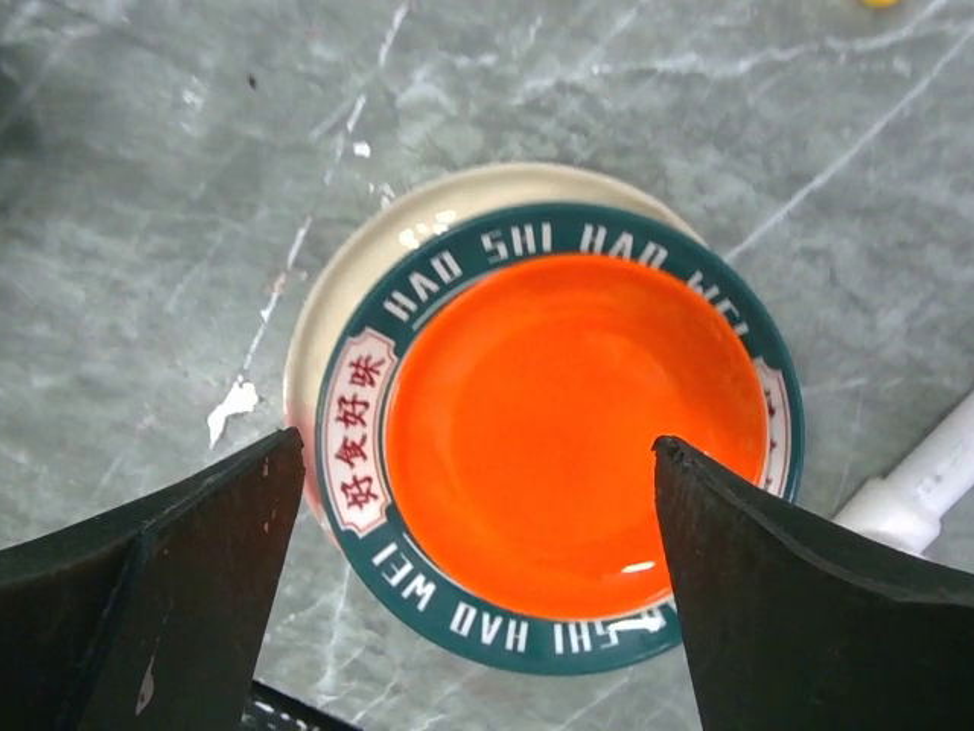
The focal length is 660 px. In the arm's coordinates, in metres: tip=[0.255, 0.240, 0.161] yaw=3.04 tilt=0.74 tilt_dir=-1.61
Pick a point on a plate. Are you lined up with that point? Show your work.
Plate: pixel (493, 518)
Going straight down, the gripper lands at: (502, 371)
Error right in the picture ≈ -0.004 m
Error up in the picture ≈ -0.066 m
Picture right, in the arm's axes = (cos(yaw), sin(yaw)) = (cos(3.04), sin(3.04)) = (-0.995, 0.101)
Picture up, in the arm's axes = (-sin(yaw), cos(yaw)) = (-0.101, -0.995)
Move = error right × picture right + error up × picture up = -0.004 × (-0.995, 0.101) + (-0.066) × (-0.101, -0.995) = (0.011, 0.065) m
Goal = tip + move = (0.255, 0.240) + (0.011, 0.065) = (0.266, 0.305) m
Length of the move = √(0.011² + 0.065²) = 0.066 m
Lined up (within 0.02 m)? 0.066 ≥ 0.02, so no
